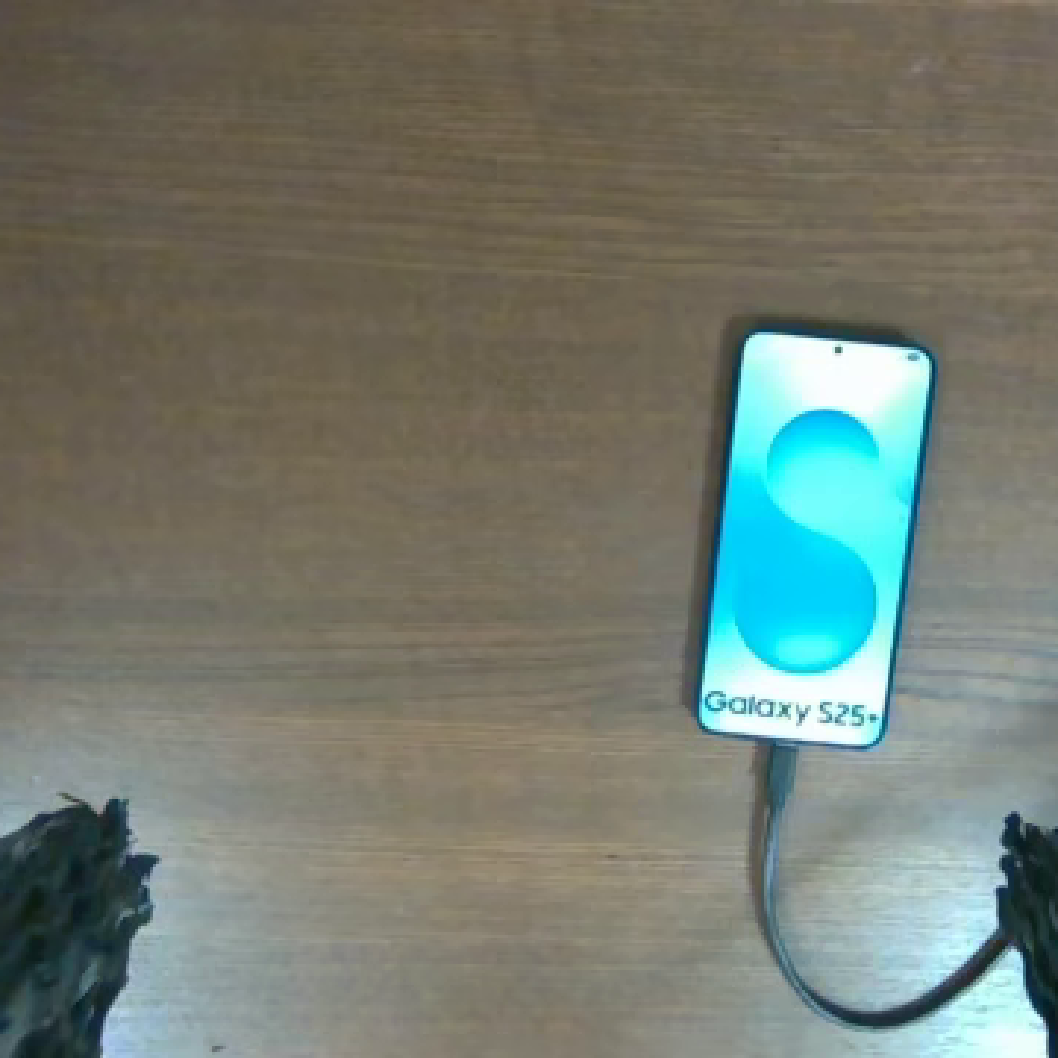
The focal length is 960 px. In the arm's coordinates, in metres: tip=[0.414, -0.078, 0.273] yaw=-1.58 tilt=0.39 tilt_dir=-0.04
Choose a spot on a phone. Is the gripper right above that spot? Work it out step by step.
Phone: at (830, 427)
Where the gripper would land: (578, 566)
Error right in the image ≈ 0.095 m
Error up in the image ≈ 0.055 m
Image right, in the arm's axes = (cos(yaw), sin(yaw)) = (cos(-1.58), sin(-1.58)) = (-0.009, -1.000)
Image up, in the arm's axes = (-sin(yaw), cos(yaw)) = (1.000, -0.009)
Move = error right * image right + error up * image up = 0.095 * (-0.009, -1.000) + 0.055 * (1.000, -0.009) = (0.054, -0.095) m
Target = tip + move = (0.414, -0.078) + (0.054, -0.095) = (0.468, -0.173) m
Distance to move = sqrt(0.054^2 + (-0.095)^2) = 0.109 m
Lined up (within 0.02 m)? 0.109 >= 0.02, so no
